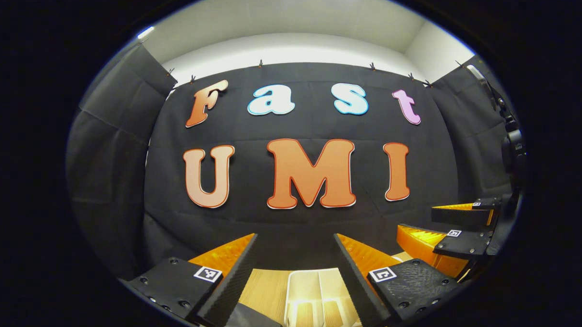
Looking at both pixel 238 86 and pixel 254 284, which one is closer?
pixel 254 284

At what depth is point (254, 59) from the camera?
763 mm

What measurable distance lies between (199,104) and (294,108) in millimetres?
551

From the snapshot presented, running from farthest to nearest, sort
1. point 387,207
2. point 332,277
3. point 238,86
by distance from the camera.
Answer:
point 238,86
point 387,207
point 332,277

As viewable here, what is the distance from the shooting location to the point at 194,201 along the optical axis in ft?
2.07

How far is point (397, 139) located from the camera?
0.60 metres

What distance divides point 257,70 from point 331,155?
2.262ft

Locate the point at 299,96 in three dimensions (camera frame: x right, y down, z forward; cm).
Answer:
(3.8, -36.8, 67.7)

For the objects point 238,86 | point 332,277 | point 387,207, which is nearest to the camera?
point 332,277

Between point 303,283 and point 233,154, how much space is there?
0.64 m

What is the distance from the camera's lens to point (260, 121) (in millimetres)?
666

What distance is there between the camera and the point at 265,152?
0.65 meters

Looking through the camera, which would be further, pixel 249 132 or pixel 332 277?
pixel 249 132

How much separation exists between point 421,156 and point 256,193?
33.44 inches

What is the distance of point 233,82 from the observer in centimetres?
72.1

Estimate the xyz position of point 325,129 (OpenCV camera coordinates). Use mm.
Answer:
(147, -168, 639)

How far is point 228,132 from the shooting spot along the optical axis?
0.67 m

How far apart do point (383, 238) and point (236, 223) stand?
0.68 metres

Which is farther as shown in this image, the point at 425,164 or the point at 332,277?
the point at 425,164

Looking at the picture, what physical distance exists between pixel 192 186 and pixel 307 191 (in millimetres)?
558

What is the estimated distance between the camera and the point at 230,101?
701 mm

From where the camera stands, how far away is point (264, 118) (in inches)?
26.28

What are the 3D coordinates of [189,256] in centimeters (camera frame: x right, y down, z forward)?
(-59.9, 59.8, 58.7)
